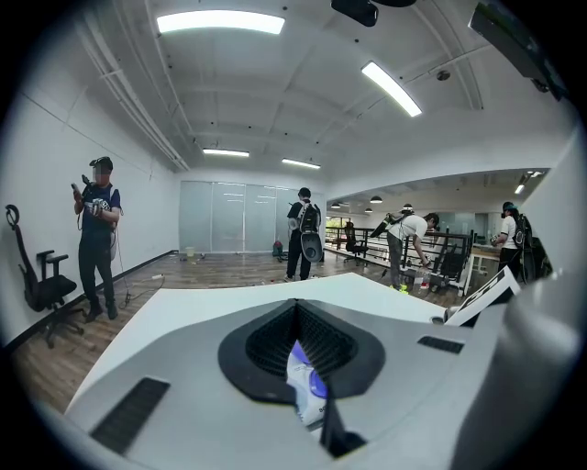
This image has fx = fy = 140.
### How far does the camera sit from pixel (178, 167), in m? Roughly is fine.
3.44 m

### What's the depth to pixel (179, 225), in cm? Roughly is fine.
366 cm

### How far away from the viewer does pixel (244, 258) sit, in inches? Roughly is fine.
149 in

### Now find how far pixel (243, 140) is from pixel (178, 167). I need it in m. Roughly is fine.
2.29 m

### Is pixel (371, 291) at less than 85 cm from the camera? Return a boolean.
true

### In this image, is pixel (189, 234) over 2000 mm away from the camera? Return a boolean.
true

